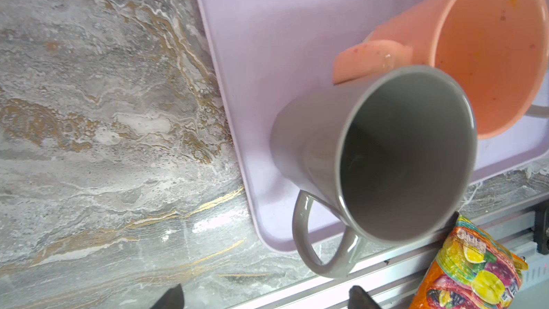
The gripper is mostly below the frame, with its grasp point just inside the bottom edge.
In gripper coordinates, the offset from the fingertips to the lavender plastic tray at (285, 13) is 2 centimeters to the right, 11 centimeters up and 16 centimeters forward.
